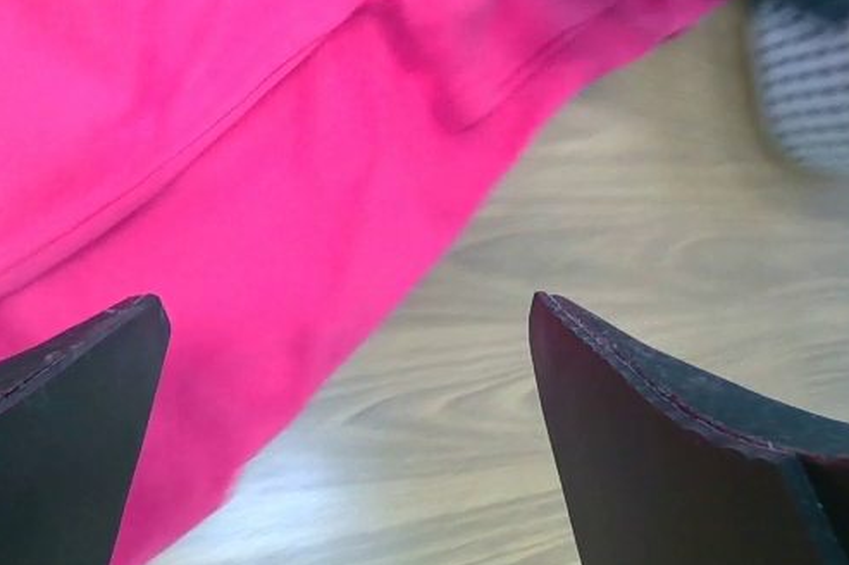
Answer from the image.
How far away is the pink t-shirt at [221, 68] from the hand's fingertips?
Distance is 130 mm.
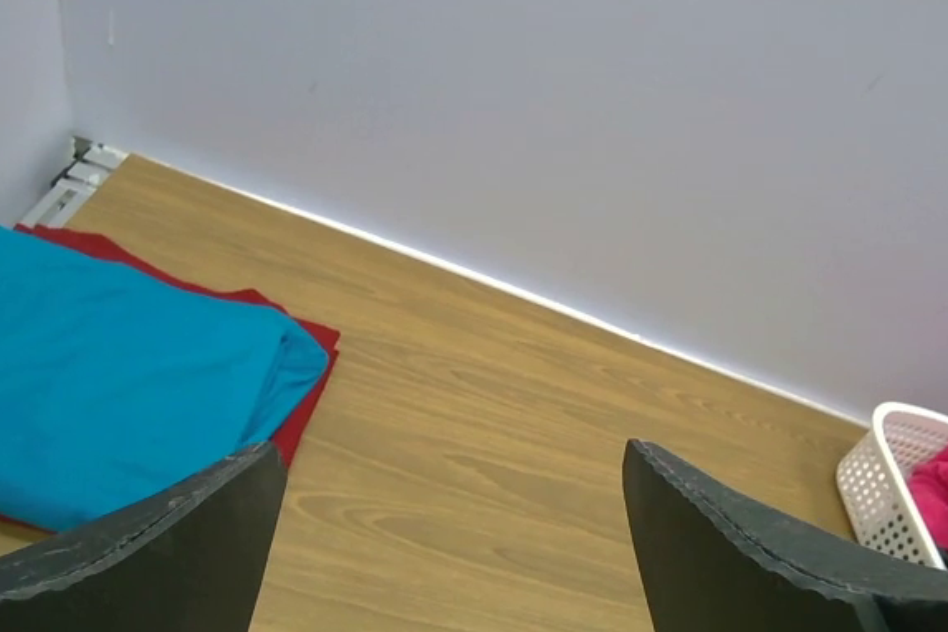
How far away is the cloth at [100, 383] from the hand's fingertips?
Distance is 367 mm.
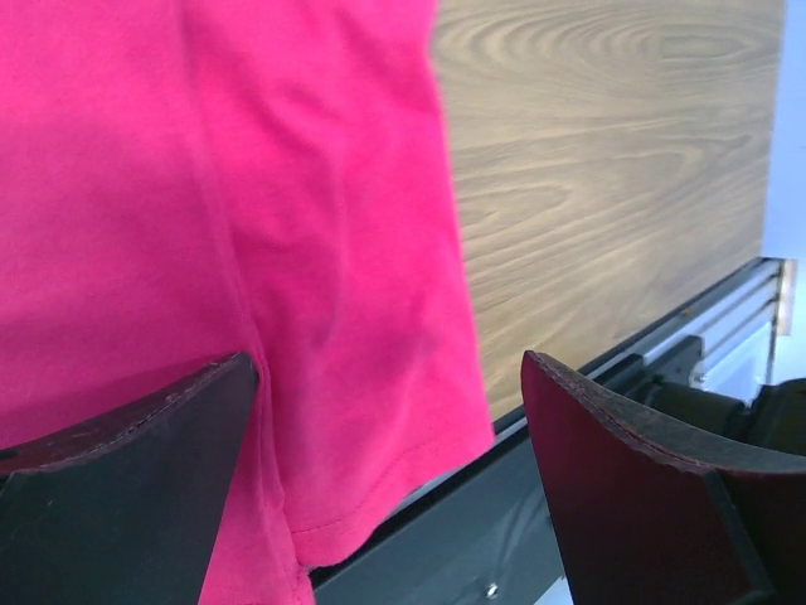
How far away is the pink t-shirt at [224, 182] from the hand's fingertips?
Distance is 75 mm.
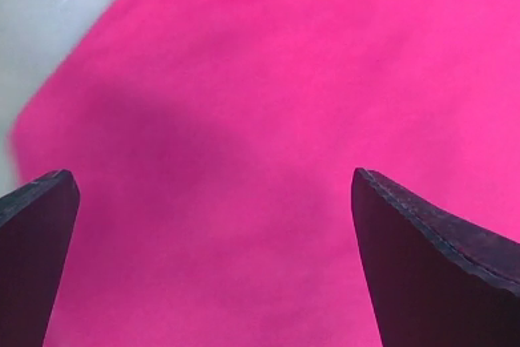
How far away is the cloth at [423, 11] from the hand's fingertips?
Distance is 131 mm.
